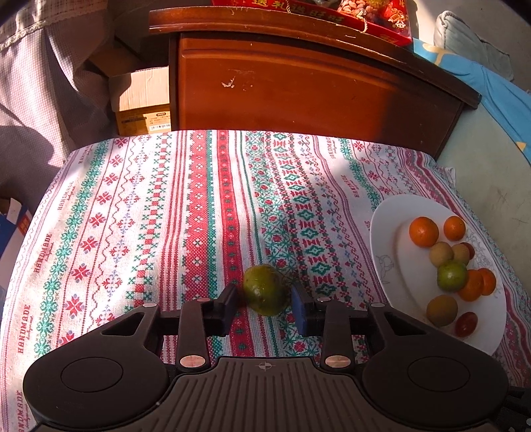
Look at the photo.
1. Judging by the image, how wide do you think the green fruit at column 264, row 290 is?
roughly 2.7 centimetres
